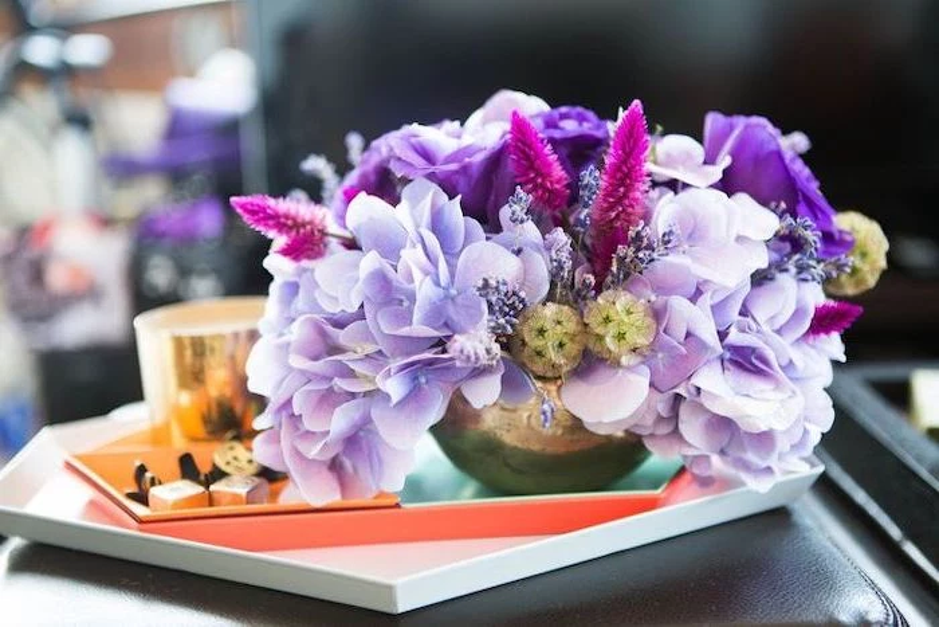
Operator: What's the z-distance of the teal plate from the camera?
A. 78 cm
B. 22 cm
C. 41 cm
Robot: A
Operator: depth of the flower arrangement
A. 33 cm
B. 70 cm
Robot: B
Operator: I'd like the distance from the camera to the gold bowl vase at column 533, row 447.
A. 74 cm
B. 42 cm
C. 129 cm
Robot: A
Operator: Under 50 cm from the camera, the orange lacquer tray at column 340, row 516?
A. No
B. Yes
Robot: A
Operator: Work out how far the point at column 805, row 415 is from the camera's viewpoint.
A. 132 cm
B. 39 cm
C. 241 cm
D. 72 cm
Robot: D
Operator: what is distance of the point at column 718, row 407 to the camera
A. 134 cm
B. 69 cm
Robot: B
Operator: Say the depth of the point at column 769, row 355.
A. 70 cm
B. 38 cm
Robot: A
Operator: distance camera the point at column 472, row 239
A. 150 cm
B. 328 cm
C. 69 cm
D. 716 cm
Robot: C
